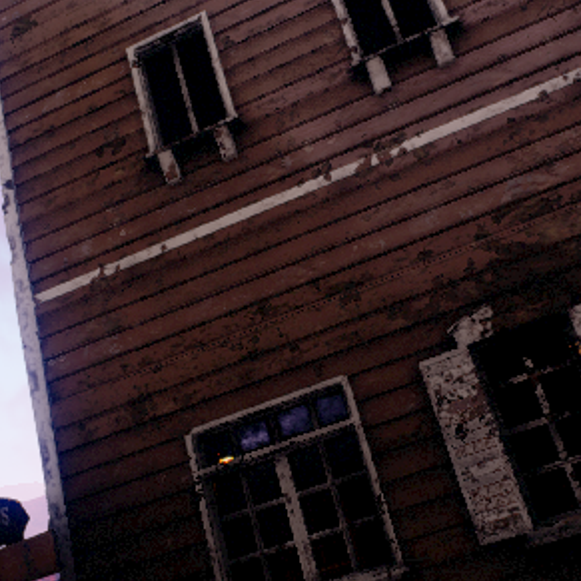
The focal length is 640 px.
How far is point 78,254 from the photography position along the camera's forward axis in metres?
6.09

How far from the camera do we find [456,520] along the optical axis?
4262 mm

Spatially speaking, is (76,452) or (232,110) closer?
(76,452)

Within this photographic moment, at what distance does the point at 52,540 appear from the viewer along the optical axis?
4.14m

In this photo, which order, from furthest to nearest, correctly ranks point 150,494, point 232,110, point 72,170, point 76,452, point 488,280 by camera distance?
point 72,170 → point 232,110 → point 76,452 → point 150,494 → point 488,280

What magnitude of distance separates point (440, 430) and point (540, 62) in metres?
3.04

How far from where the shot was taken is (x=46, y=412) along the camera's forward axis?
563 cm

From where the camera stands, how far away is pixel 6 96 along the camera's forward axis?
7.04m

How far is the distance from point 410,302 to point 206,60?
10.8 feet

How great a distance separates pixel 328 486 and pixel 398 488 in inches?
21.4

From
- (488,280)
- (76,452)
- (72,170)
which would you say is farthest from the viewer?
(72,170)

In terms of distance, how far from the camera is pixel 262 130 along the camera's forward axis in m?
5.87

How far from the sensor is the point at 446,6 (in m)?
5.65

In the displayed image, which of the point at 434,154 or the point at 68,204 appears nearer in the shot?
the point at 434,154

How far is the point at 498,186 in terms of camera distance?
196 inches

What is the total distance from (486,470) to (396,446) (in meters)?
0.67

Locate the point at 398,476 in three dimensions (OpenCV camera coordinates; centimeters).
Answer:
(80, 137, 449)

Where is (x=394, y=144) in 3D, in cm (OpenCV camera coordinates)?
(88, -117, 540)

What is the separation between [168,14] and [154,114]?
1.05m

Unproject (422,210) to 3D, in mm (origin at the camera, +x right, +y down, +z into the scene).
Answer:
(1065, -609, 5114)

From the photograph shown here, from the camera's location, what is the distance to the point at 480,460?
14.1ft

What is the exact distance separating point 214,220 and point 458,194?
2086 mm

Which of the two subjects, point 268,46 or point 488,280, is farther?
point 268,46
